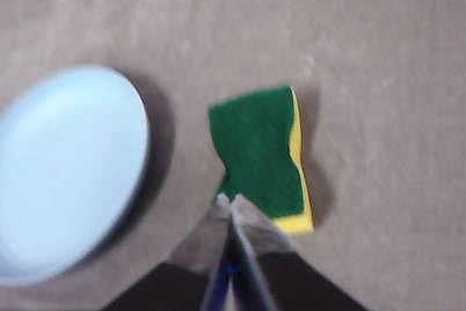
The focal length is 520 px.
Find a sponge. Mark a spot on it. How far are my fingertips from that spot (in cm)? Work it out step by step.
Where the fingertips would meet: pixel (231, 213), depth ≈ 13.4 cm
Sponge: pixel (254, 128), depth ≈ 36.8 cm
Forward = object depth − fingertip depth = 36.8 − 13.4 = 23.4 cm
Right of the fingertips ≈ 1.6 cm
Down from the fingertips ≈ -1.5 cm
Total distance = √(forward² + right² + down²) = √(23.4² + 1.6² + (-1.5)²) = 23.5 cm
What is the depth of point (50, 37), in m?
0.59
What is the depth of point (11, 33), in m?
0.63
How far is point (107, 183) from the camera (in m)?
0.44
